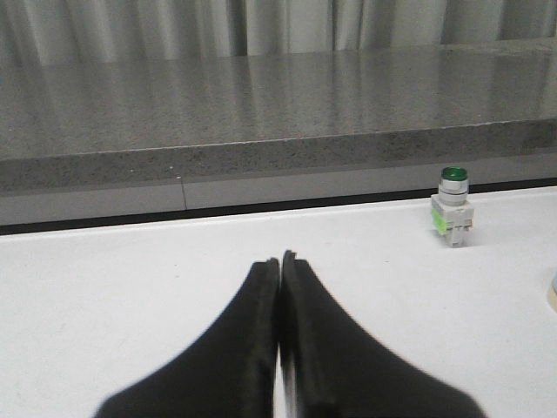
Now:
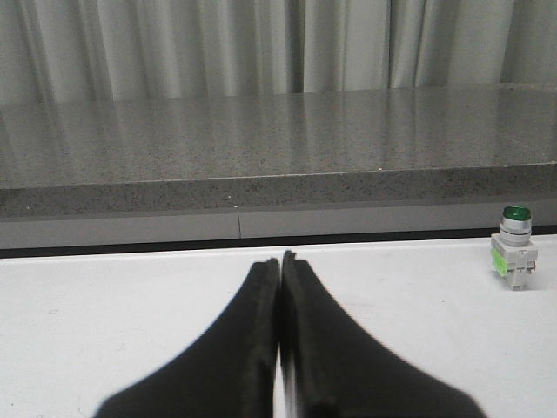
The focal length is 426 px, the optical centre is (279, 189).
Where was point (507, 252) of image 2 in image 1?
[446, 212]
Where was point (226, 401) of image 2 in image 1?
on the gripper
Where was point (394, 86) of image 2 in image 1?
[339, 48]
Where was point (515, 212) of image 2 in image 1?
[453, 173]
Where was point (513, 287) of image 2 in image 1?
[451, 245]
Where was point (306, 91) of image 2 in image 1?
[250, 53]
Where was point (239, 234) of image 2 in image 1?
[184, 206]
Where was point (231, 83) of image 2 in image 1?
[171, 45]
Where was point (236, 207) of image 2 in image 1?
[179, 178]
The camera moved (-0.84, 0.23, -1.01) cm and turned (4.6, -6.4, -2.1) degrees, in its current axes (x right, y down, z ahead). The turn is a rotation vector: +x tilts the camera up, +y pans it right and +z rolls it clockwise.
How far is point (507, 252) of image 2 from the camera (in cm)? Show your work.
Same point in image 1: (446, 212)
Lens distortion: small
With the camera's turn undone = (446, 212) rotated by (-4.6, 6.4, 2.1) degrees = (504, 256)
Parallax in y = 256 - 252 = 4 px, too small to triangulate
Depth by eye ≈ 41.4 cm
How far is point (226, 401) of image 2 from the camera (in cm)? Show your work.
Same point in image 1: it moves with the camera, so can't triangulate
Depth by eye ≈ 5.9 cm
